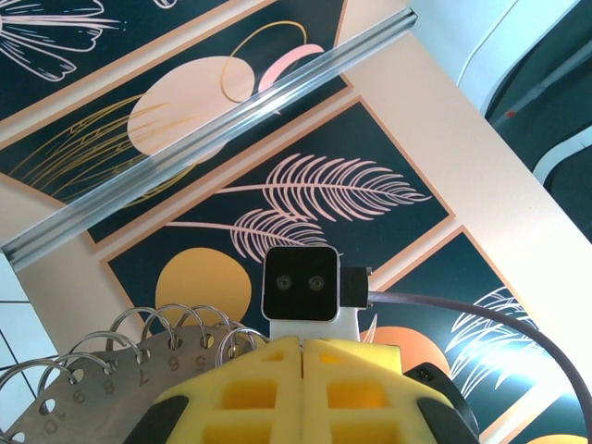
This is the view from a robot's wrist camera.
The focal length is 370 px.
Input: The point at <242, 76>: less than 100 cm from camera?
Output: Yes.
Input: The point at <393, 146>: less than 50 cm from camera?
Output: No.
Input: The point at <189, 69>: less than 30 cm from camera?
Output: No.
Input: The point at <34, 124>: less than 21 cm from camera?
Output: No.
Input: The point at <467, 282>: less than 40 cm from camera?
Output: No.
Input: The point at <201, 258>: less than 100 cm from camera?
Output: Yes.
